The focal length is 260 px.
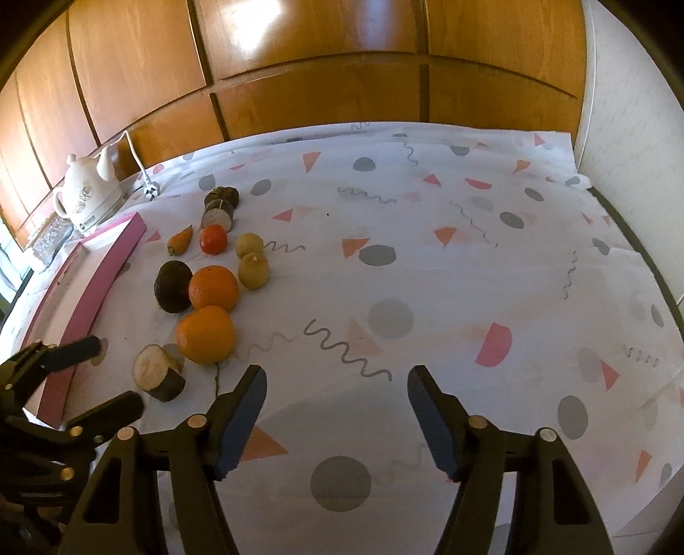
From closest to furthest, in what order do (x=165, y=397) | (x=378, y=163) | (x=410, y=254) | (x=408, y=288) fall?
(x=165, y=397)
(x=408, y=288)
(x=410, y=254)
(x=378, y=163)

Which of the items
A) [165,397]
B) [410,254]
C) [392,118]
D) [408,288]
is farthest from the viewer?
[392,118]

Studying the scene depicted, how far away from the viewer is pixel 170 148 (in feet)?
1.398

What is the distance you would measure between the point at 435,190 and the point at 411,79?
0.261 metres

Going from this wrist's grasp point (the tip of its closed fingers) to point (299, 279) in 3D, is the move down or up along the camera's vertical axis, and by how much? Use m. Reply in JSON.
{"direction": "up", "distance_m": 0.051}

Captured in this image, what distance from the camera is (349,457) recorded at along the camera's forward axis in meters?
0.117

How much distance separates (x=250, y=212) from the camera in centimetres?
28.1

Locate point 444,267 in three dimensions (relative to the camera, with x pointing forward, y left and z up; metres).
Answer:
(0.194, -0.085, 0.024)

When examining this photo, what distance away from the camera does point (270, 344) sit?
168mm

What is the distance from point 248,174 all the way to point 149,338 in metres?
0.256

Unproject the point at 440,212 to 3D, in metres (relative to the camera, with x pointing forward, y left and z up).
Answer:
(0.241, -0.105, 0.086)

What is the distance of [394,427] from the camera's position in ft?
0.410

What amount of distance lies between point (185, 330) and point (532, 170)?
45.9cm

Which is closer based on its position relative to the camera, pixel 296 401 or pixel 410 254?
pixel 296 401

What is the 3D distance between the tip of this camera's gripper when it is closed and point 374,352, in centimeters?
3.5

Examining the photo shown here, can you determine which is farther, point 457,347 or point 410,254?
point 410,254

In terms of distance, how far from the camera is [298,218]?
259mm

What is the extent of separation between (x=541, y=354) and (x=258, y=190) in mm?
344

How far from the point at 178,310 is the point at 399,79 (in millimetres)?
476

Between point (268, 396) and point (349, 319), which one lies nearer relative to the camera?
point (268, 396)

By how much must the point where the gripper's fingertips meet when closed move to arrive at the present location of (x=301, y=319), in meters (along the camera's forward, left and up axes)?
(0.049, 0.024, 0.022)

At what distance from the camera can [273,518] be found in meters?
0.097

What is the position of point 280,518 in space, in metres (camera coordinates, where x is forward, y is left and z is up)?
(0.097, 0.028, -0.112)

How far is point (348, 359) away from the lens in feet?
0.509

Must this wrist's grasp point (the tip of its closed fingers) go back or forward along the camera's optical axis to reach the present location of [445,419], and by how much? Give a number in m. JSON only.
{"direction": "back", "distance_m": 0.057}

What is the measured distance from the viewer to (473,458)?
0.188ft

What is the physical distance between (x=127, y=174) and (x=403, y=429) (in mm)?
759
